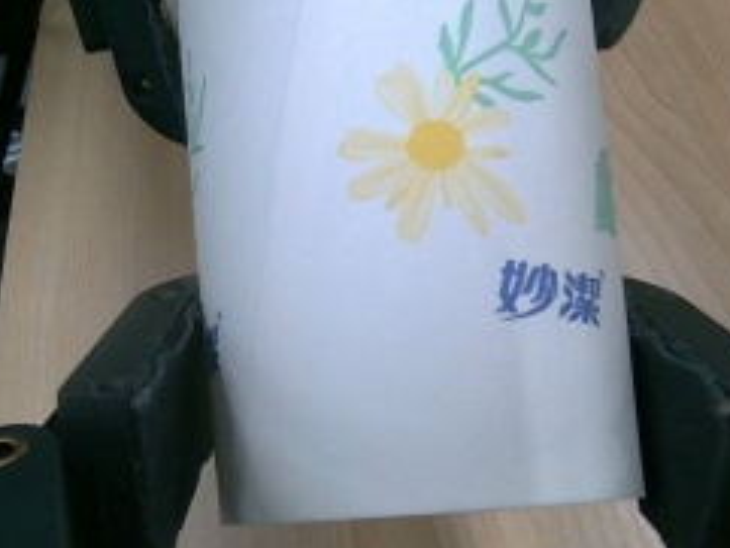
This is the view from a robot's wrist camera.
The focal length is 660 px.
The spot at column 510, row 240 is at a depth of 7 cm.
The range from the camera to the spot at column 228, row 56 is 8 cm.
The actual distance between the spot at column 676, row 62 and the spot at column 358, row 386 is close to 23 cm.
